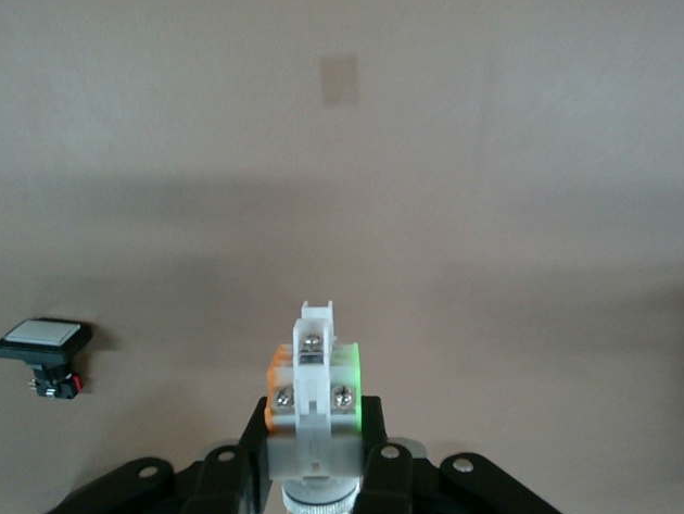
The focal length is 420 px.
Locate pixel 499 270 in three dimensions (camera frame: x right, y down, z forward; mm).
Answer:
(112, 9, 295)

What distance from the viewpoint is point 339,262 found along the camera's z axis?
0.299 meters

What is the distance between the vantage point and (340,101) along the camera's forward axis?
27.1cm

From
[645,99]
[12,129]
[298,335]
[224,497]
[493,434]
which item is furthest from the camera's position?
[493,434]

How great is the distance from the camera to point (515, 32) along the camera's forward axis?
0.841 feet

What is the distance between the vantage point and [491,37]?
258mm

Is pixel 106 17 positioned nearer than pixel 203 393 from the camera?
Yes

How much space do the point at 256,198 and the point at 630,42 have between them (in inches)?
10.00

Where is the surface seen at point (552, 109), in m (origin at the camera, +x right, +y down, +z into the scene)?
(0.134, -0.094, 0.267)

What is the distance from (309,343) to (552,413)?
0.273 metres

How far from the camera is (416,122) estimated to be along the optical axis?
27.2 cm

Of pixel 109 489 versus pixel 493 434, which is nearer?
pixel 109 489

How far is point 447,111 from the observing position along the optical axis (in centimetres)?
27.0

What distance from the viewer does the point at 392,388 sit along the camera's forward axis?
1.059 feet

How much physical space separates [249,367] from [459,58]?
0.262 m

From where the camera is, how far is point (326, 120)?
10.81 inches

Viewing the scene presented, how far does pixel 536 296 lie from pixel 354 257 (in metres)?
0.134

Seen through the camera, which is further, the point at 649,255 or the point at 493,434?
the point at 493,434

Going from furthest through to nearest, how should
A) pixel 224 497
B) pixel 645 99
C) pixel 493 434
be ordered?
pixel 493 434
pixel 645 99
pixel 224 497

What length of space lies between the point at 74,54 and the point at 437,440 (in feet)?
1.234

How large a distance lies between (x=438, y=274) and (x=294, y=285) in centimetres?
10.3

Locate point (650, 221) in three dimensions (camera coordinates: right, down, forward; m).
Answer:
(0.210, -0.024, 0.282)

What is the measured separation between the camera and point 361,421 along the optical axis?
132 mm
